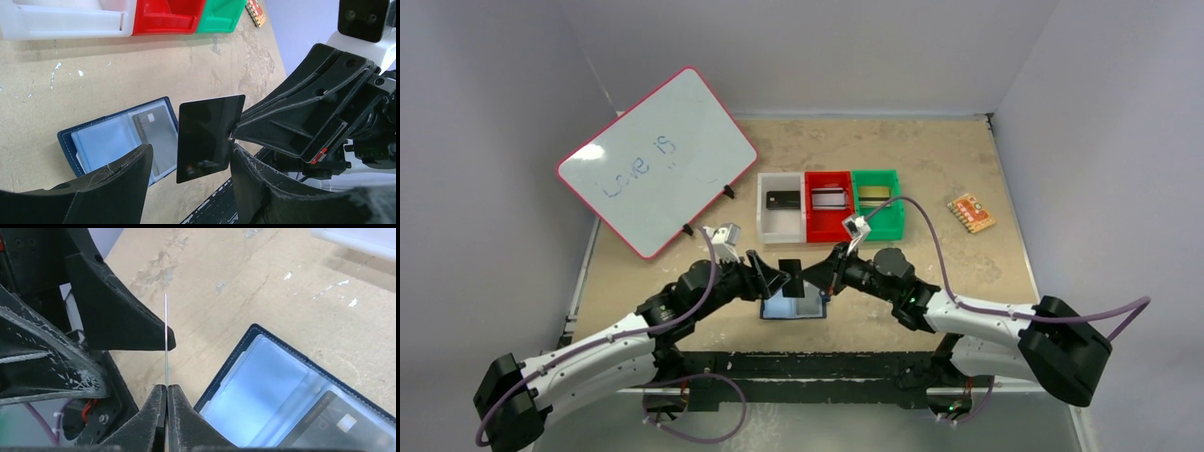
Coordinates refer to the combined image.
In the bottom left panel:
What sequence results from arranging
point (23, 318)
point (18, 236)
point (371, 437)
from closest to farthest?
point (23, 318)
point (18, 236)
point (371, 437)

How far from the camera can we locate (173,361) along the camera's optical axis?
1.261 ft

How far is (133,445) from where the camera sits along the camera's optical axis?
0.251 ft

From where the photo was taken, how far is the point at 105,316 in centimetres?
21.6

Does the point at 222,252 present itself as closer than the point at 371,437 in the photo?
No

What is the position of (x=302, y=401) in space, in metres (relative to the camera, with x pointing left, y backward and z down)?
(-0.079, -0.250, 0.047)

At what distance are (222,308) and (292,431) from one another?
0.530 feet

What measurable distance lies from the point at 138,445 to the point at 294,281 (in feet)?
0.875

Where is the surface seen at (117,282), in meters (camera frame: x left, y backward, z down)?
(0.054, -0.212, -0.038)

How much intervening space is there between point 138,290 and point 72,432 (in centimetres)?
24.1

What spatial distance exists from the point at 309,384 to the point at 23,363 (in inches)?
7.89

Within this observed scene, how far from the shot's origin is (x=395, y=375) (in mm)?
226

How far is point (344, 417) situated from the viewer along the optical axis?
0.227 m

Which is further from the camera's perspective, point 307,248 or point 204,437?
point 307,248

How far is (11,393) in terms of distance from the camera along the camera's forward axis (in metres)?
0.164

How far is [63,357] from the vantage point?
0.145m

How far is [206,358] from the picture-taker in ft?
1.148

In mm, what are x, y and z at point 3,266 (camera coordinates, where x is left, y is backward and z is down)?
(119, -188, -45)

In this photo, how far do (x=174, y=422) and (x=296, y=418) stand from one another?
0.177m

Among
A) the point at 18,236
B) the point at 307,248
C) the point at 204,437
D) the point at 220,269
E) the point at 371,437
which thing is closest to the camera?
the point at 204,437

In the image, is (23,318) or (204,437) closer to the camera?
(204,437)

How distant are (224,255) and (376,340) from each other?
206 mm

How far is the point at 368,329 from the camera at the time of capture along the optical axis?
0.815ft
